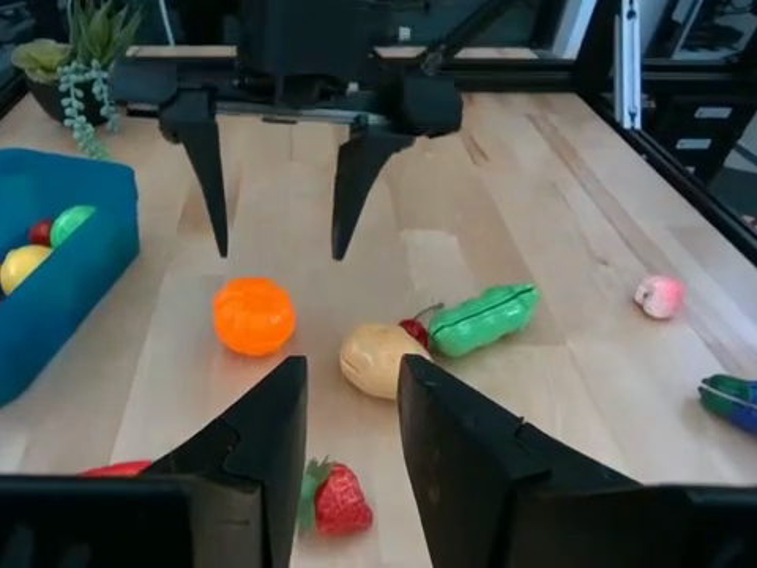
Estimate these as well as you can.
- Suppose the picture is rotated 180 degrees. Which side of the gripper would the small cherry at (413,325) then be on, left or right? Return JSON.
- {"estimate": "left"}
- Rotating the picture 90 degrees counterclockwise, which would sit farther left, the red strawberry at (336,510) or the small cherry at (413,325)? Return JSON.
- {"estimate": "the small cherry"}
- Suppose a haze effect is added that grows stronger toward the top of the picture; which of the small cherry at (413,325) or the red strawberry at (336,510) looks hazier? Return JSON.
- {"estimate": "the small cherry"}
